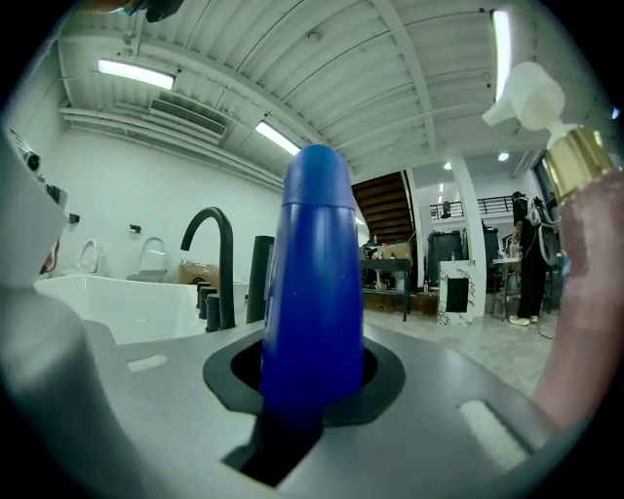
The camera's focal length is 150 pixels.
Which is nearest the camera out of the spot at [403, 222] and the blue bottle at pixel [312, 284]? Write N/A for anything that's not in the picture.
Comparing the spot at [403, 222] and the blue bottle at pixel [312, 284], the smaller distance from the camera belongs to the blue bottle at pixel [312, 284].
